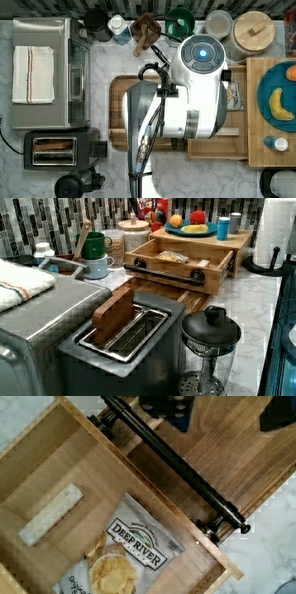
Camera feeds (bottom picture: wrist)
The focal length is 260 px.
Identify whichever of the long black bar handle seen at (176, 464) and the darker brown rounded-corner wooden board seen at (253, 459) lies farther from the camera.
darker brown rounded-corner wooden board
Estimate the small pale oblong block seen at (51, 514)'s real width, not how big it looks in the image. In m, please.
0.029
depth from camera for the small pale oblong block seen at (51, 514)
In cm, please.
40.8
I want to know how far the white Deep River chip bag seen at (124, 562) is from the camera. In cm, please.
39.1
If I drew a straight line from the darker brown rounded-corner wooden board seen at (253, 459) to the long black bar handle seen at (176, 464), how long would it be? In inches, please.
5.8
